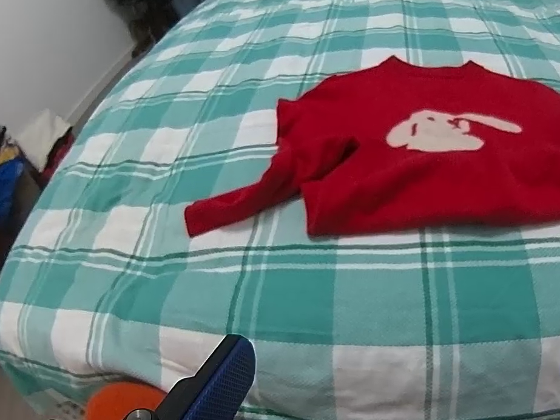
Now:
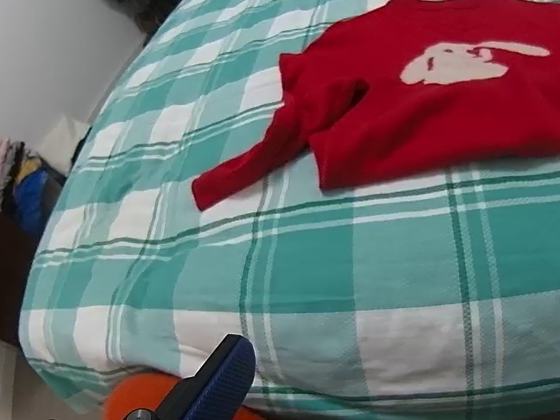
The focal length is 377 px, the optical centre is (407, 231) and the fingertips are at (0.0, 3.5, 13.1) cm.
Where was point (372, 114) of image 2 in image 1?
[361, 173]
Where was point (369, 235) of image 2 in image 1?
[350, 281]
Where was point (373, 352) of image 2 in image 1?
[345, 382]
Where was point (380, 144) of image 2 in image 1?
[366, 201]
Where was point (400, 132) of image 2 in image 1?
[386, 193]
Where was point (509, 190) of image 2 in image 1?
[475, 253]
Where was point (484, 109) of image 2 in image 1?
[460, 179]
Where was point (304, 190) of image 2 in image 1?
[293, 233]
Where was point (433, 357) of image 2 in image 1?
[398, 390]
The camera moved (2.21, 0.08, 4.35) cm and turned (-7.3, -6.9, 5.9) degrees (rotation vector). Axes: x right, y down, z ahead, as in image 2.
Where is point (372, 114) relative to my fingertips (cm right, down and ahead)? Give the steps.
Same point in image 1: (361, 173)
Lens distortion: small
Corrected for the turn = (361, 173) rotated by (7.3, 6.9, -5.9) degrees = (398, 126)
Parallax in x = 398 - 372 = 26 px
Pixels from centre = 398 - 407 = -9 px
Depth = (focal length * move right - pixels from centre * move ahead) / parallax = (377 * 2.21 - (-9) * 4.35) / 26 = (833.17 - (-39.15)) / 26 = 872.32 / 26 = 33.6 cm
Right of the camera: about -3.2 cm
Down from the camera: about -10.8 cm
From the fingertips = (right, down, depth) - fingertips = (-3.2, -10.8, 33.6) - (0.0, 3.5, 13.1) = (-3.2, -14.3, 20.5) cm
Would closing now pinch that exact spot? no
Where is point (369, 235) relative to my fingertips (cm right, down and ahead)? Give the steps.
Same point in image 1: (350, 281)
Lens distortion: small
Corrected for the turn = (350, 281) rotated by (7.3, 6.9, -5.9) degrees = (399, 236)
Parallax in x = 399 - 369 = 30 px
Pixels from centre = 399 - 407 = -8 px
Depth = (focal length * move right - pixels from centre * move ahead) / parallax = (377 * 2.21 - (-8) * 4.35) / 30 = (833.17 - (-34.8)) / 30 = 867.97 / 30 = 28.9 cm
Right of the camera = (x - centre x) * depth / focal length = (369 - 407) * 28.9 / 377 = -2.9 cm
Down from the camera = (y - centre y) * depth / focal length = (235 - 231) * 28.9 / 377 = 0.3 cm
From the fingertips = (right, down, depth) - fingertips = (-2.9, 0.3, 28.9) - (0.0, 3.5, 13.1) = (-2.9, -3.2, 15.8) cm
Would closing now pinch that exact spot? no
